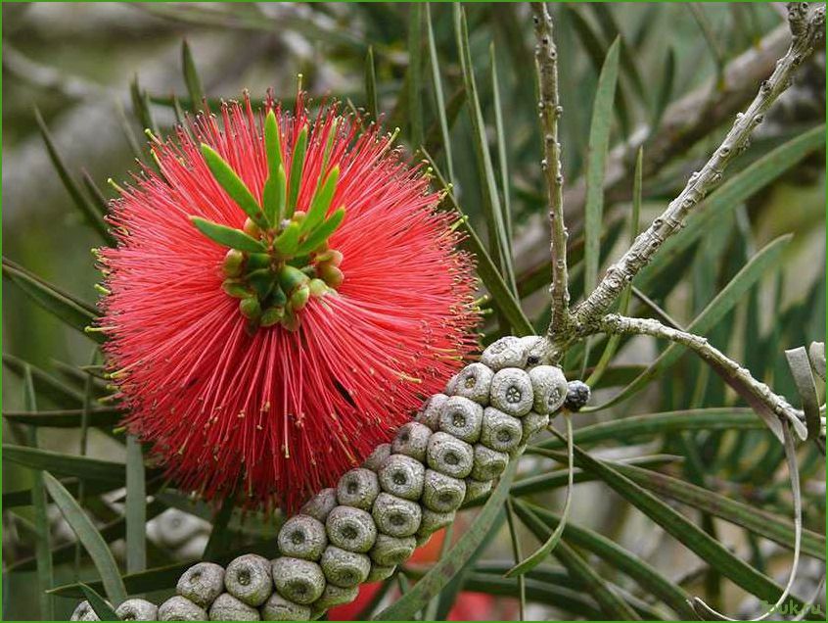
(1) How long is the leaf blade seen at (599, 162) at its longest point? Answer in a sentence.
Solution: The longest visible dimension of the leaf blade seen at (599, 162) is 4.1 centimetres.
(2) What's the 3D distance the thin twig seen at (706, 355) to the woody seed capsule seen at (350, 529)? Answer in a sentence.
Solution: Taking depth into account, the thin twig seen at (706, 355) and the woody seed capsule seen at (350, 529) are 5.5 centimetres apart.
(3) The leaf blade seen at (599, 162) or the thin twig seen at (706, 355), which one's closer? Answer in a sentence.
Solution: In this photo, of the thin twig seen at (706, 355) and the leaf blade seen at (599, 162), the one closer to the camera is the thin twig.
